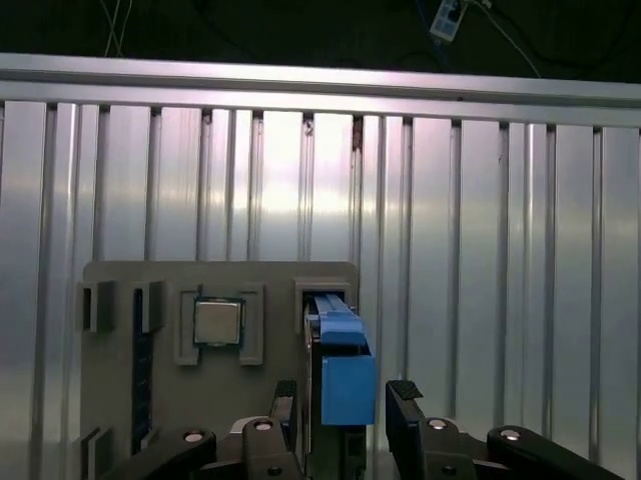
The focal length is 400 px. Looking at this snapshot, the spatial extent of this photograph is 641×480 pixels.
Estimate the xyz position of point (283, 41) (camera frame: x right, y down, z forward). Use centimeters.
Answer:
(-10.0, -59.4, 115.3)

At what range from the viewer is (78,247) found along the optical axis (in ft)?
1.00

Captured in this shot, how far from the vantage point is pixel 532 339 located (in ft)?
1.05

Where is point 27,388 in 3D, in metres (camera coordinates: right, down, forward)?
(-0.222, 0.110, 0.301)

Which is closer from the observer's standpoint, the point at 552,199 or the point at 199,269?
the point at 199,269

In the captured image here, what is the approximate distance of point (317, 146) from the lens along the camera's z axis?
317 mm

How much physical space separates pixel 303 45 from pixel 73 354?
1.09 m

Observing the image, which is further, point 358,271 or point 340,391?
point 358,271

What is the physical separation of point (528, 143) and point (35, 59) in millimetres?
399

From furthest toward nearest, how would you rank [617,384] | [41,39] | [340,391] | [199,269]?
[41,39], [617,384], [199,269], [340,391]

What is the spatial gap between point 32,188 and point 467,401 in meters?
0.38

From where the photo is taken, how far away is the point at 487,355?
318 mm

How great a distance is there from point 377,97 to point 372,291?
0.512 ft

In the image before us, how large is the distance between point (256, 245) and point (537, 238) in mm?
227

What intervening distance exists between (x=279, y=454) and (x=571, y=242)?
319 mm

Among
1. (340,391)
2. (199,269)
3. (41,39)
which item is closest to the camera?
(340,391)

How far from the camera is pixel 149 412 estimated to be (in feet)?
0.96

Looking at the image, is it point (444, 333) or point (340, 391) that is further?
point (444, 333)

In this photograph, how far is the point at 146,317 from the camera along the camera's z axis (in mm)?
276

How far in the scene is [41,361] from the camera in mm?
303

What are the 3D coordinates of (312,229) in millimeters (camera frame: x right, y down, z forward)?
(-4, -12, 314)

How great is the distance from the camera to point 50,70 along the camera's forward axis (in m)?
0.31

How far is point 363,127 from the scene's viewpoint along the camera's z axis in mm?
321
